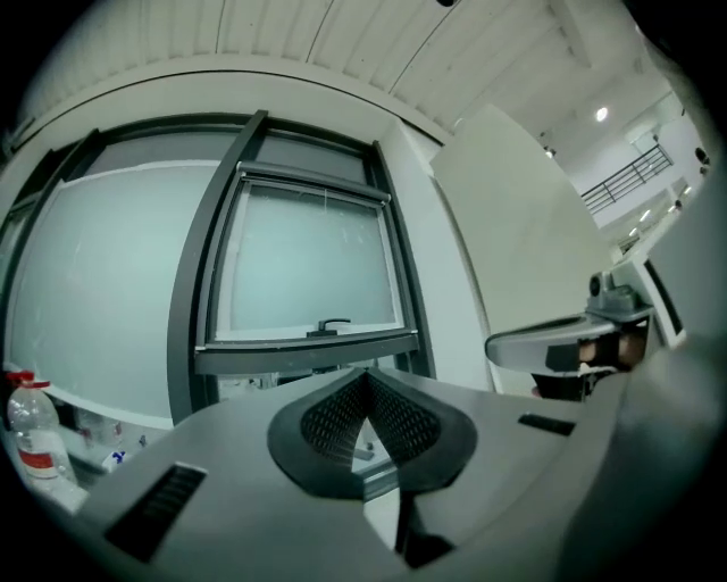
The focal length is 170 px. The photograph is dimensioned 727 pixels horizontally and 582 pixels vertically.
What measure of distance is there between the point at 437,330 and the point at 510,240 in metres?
0.447

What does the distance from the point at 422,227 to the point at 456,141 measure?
0.436 metres

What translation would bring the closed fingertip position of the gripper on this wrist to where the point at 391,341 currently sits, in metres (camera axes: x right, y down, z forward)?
(0.106, 0.168, 0.584)

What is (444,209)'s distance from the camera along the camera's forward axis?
66.6 centimetres

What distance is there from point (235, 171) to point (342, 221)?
1.885 ft

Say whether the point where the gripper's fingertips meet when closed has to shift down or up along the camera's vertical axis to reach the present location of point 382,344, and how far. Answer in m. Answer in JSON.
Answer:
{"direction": "down", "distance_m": 0.174}

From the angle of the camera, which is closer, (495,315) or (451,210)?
(495,315)

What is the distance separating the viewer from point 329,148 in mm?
1122

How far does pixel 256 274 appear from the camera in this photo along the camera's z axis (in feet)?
1.967

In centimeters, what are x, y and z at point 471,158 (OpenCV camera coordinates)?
(42.6, -51.4, 51.4)

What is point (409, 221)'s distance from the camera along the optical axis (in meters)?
0.879

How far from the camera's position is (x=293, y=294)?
2.114ft

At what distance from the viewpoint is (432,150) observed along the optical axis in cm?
108.3

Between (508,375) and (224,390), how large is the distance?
3.171ft

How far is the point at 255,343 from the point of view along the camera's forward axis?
0.462 metres

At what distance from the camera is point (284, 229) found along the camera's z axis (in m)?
0.709

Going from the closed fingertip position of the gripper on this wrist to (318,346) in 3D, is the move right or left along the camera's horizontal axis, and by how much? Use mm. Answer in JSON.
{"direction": "left", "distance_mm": 163}

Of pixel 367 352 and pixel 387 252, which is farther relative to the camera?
pixel 387 252

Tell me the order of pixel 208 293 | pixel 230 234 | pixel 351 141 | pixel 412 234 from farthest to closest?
1. pixel 351 141
2. pixel 412 234
3. pixel 230 234
4. pixel 208 293

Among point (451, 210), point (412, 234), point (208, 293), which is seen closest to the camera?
point (208, 293)

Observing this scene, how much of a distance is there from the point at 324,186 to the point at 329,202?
97 mm

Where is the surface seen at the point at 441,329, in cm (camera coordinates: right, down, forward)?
(32.6, 17.1, 67.8)

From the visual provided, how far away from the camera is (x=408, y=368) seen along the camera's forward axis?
2.593 ft

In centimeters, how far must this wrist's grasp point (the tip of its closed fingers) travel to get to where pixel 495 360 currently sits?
9.9

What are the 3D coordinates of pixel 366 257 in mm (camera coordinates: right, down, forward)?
(12, -159, 863)

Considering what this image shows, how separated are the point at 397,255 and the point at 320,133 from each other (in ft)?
3.759

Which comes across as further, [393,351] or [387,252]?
[387,252]
